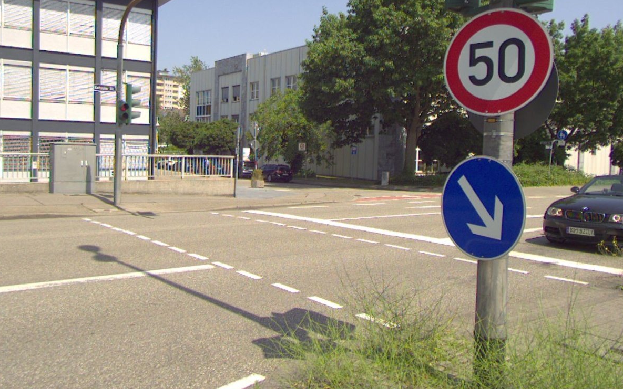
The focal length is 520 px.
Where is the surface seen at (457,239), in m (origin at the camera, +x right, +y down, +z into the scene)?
(0.88, 0.26, 3.36)

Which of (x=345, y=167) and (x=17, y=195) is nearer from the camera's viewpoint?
(x=17, y=195)

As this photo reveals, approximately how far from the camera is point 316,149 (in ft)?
160

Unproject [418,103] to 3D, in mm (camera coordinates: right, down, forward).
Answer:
(7272, -6056, 36752)

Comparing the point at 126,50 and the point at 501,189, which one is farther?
the point at 126,50

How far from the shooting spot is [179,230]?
32.6 feet

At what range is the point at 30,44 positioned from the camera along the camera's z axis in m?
24.8

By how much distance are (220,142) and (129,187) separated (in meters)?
45.4

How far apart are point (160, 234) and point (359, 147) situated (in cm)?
4060

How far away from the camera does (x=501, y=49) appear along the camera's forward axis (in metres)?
3.07

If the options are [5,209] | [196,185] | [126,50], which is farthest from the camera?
[126,50]

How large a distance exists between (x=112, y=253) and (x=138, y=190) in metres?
10.8

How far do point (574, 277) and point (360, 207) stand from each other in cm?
904

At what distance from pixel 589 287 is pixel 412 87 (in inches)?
969

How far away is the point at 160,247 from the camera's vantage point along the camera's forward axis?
8.11m

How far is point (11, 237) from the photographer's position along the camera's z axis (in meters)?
8.42

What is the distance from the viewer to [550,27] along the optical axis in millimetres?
3229

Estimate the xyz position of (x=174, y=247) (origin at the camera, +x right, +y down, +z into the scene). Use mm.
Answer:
(-2217, 832, 8210)

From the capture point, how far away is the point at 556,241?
1055 centimetres

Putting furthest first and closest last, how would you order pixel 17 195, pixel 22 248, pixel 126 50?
pixel 126 50
pixel 17 195
pixel 22 248

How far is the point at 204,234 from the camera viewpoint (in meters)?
9.60

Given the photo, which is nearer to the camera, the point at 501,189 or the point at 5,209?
the point at 501,189

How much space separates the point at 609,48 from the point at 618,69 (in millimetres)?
4461
